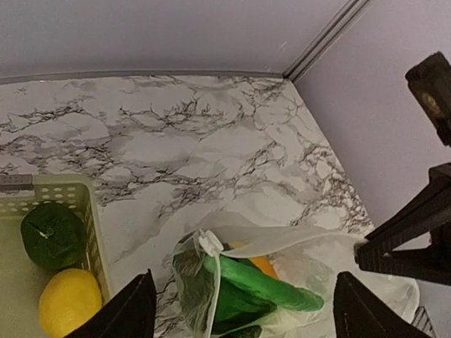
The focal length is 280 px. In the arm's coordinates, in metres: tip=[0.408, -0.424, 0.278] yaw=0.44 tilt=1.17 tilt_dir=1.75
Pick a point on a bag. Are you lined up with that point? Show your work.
Bag: at (253, 275)
Going straight down, the gripper lands at: (127, 310)
Offset right in the picture ≈ 0.065 m
Offset up in the picture ≈ 0.028 m
Picture right, in the arm's axes = (cos(yaw), sin(yaw)) = (cos(0.44), sin(0.44)) = (0.905, 0.426)
Picture up, in the arm's axes = (-sin(yaw), cos(yaw)) = (-0.426, 0.905)
Move = offset right × picture right + offset up × picture up = 0.065 × (0.905, 0.426) + 0.028 × (-0.426, 0.905) = (0.047, 0.053) m
Goal = tip + move = (0.408, -0.424) + (0.047, 0.053) = (0.455, -0.371) m
Distance to move = √(0.047² + 0.053²) = 0.071 m
Lined up (within 0.02 m)? 0.071 ≥ 0.02, so no
